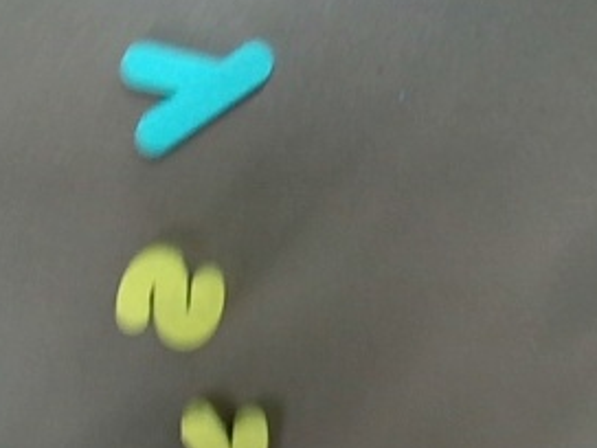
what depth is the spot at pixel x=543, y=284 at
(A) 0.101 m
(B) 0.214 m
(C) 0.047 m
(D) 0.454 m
B

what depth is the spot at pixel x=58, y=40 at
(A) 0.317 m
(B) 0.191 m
B

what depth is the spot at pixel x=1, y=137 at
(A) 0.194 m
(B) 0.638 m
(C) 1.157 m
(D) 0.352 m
A

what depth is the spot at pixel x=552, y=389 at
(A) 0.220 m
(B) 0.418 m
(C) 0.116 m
A

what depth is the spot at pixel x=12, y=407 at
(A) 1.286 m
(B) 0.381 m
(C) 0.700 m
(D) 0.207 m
D

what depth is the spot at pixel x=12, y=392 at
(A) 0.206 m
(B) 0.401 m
A

